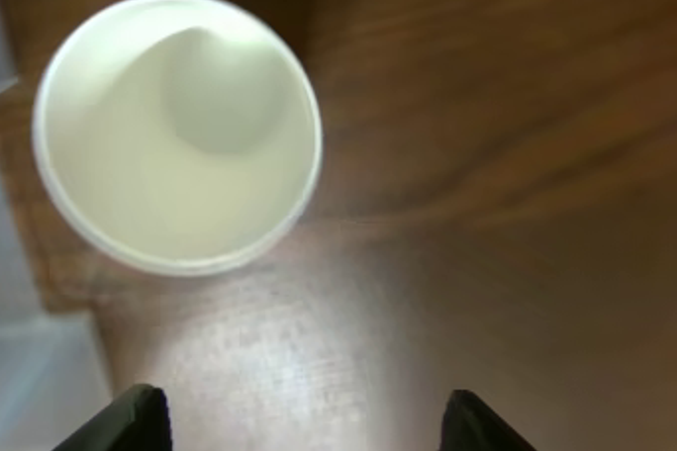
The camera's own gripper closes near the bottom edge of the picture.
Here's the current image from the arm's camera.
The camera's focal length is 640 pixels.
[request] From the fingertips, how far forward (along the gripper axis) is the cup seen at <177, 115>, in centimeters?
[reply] approx. 16.6 cm
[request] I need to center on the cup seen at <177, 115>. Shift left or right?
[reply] left
